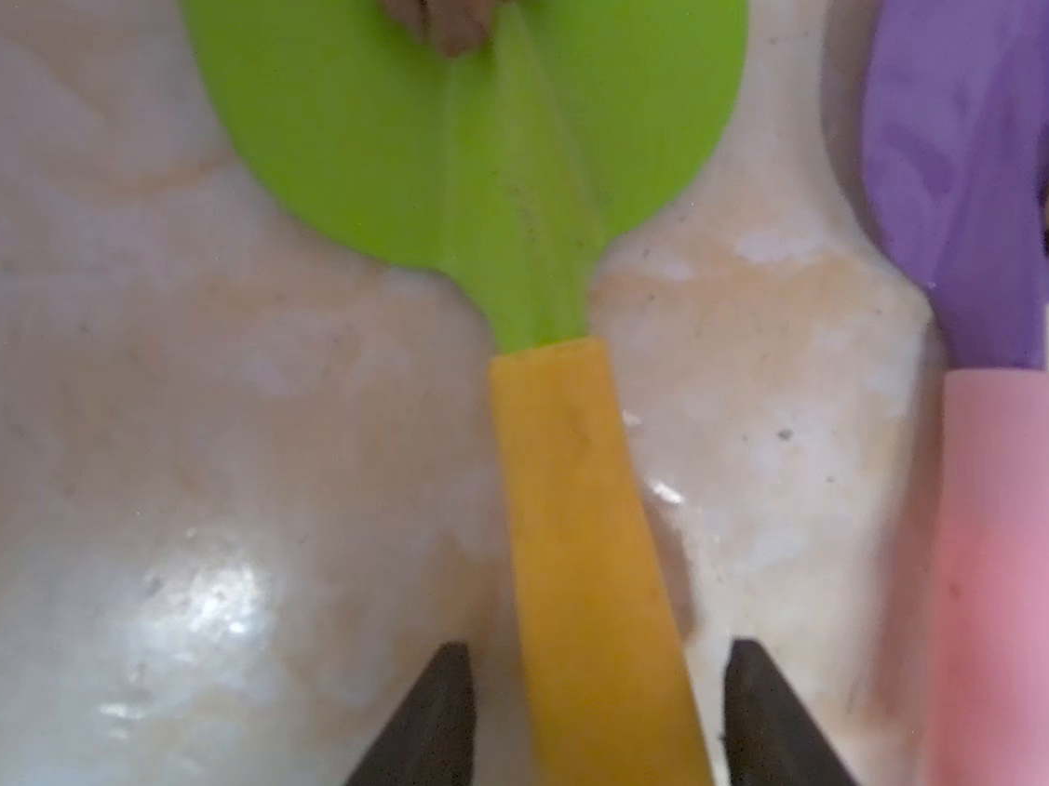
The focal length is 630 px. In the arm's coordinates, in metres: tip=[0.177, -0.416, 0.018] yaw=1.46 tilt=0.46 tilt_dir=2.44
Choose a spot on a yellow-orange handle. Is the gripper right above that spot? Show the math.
Yellow-orange handle: at (590, 542)
Spot straight below the gripper: (594, 675)
Offset right in the picture ≈ -0.005 m
Offset up in the picture ≈ 0.027 m
Picture right, in the arm's axes = (cos(yaw), sin(yaw)) = (cos(1.46), sin(1.46)) = (0.111, 0.994)
Picture up, in the arm's axes = (-sin(yaw), cos(yaw)) = (-0.994, 0.111)
Move = offset right × picture right + offset up × picture up = -0.005 × (0.111, 0.994) + 0.027 × (-0.994, 0.111) = (-0.027, -0.002) m
Target = tip + move = (0.177, -0.416) + (-0.027, -0.002) = (0.150, -0.418) m
Distance to move = √((-0.027)² + (-0.002)²) = 0.027 m
Lined up (within 0.02 m)? 0.027 ≥ 0.02, so no
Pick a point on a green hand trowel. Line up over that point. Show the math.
Green hand trowel: at (446, 88)
Spot straight below the gripper: (594, 675)
Offset right in the picture ≈ -0.020 m
Offset up in the picture ≈ 0.081 m
Picture right, in the arm's axes = (cos(yaw), sin(yaw)) = (cos(1.46), sin(1.46)) = (0.111, 0.994)
Picture up, in the arm's axes = (-sin(yaw), cos(yaw)) = (-0.994, 0.111)
Move = offset right × picture right + offset up × picture up = -0.020 × (0.111, 0.994) + 0.081 × (-0.994, 0.111) = (-0.083, -0.011) m
Target = tip + move = (0.177, -0.416) + (-0.083, -0.011) = (0.094, -0.427) m
Distance to move = √((-0.083)² + (-0.011)²) = 0.084 m
Already lined up (within 0.02 m)? 0.084 ≥ 0.02, so no
